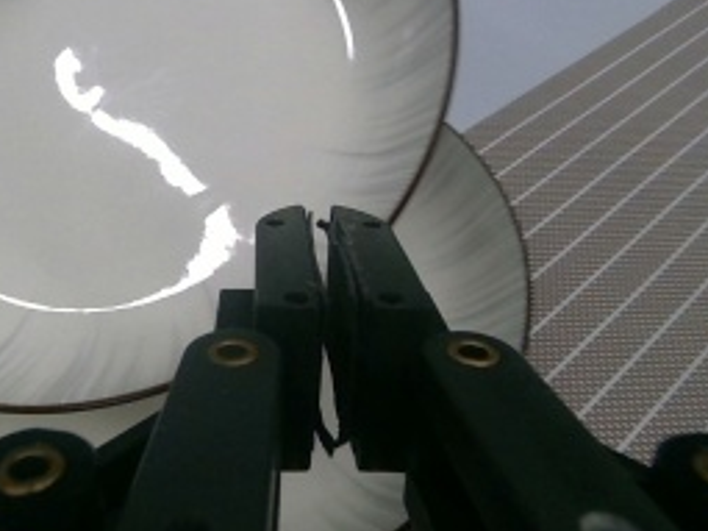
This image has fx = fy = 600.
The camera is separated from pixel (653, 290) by 8.4 in.
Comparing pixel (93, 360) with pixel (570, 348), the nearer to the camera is pixel (93, 360).
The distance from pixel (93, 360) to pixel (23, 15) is 4.3 in.
